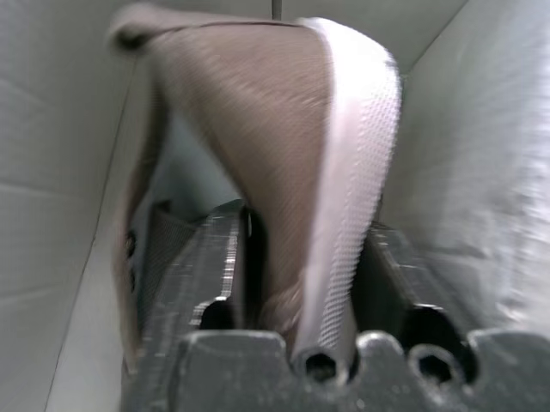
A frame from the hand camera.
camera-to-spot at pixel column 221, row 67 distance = 0.069m.
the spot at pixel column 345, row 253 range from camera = 0.069m.
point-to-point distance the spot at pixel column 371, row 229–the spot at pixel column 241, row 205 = 0.031m.
